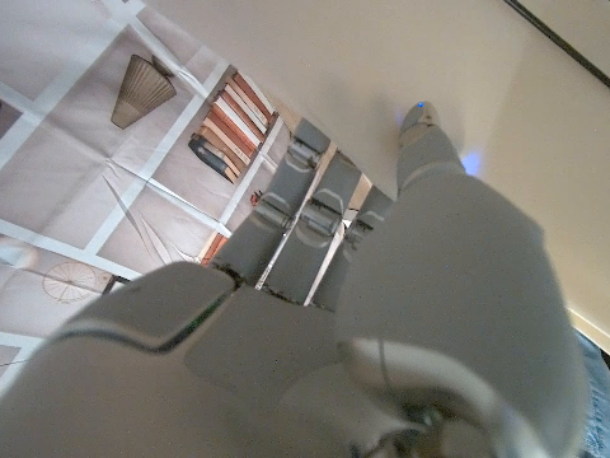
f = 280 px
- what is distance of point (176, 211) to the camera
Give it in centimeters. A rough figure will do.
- 61 cm, roughly.
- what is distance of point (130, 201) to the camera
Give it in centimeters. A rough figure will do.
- 56 cm, roughly.
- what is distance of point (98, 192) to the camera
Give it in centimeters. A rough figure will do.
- 53 cm, roughly.
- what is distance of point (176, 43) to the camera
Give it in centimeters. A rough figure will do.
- 57 cm, roughly.
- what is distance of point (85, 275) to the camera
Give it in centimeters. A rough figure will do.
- 54 cm, roughly.
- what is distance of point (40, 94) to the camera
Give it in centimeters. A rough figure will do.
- 48 cm, roughly.
